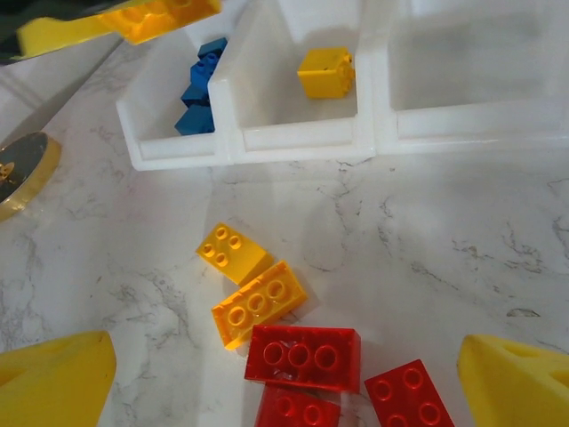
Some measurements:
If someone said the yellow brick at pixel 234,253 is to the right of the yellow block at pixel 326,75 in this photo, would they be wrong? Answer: Yes
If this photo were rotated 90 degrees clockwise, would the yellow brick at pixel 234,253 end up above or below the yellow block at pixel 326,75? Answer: Above
